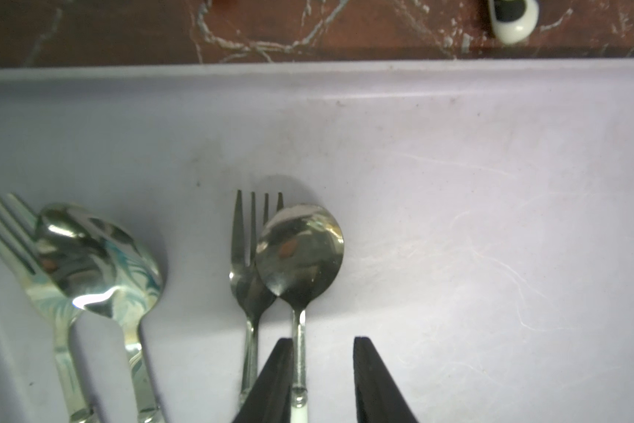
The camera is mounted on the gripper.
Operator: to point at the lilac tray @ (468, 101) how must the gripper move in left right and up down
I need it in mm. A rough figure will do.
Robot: 64 to the right, 77 up
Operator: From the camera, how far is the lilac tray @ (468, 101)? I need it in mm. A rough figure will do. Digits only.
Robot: 108
